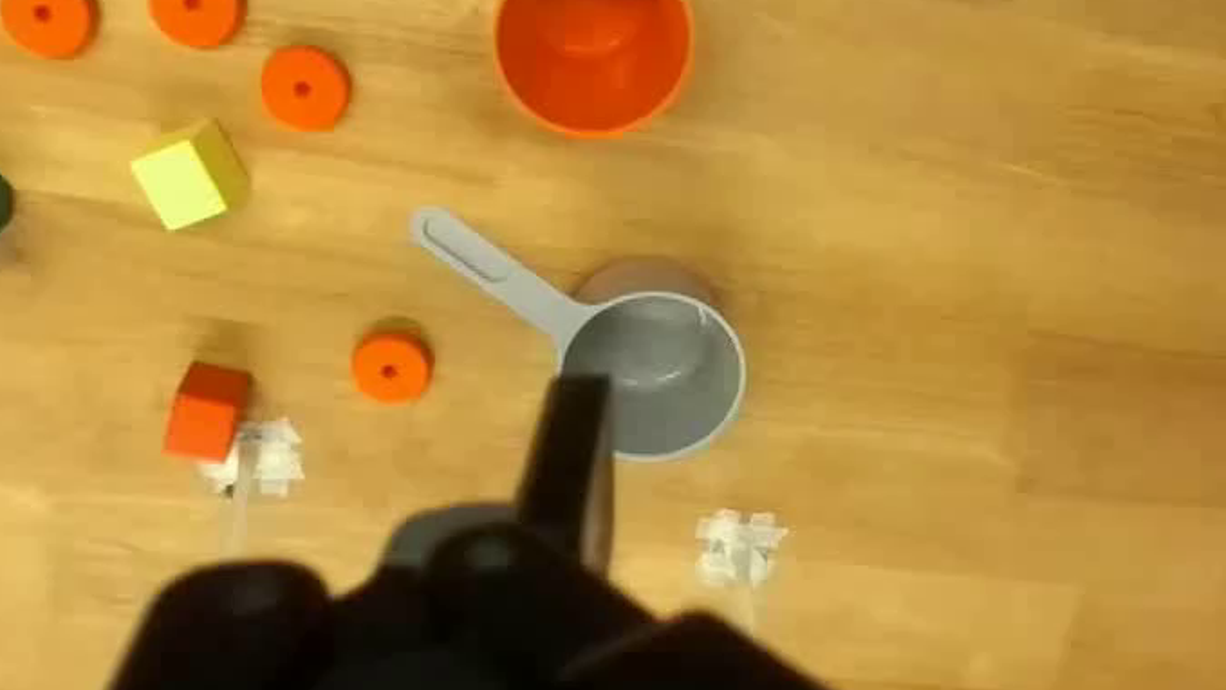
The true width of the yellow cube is 0.040m.
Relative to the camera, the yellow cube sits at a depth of 0.560m.
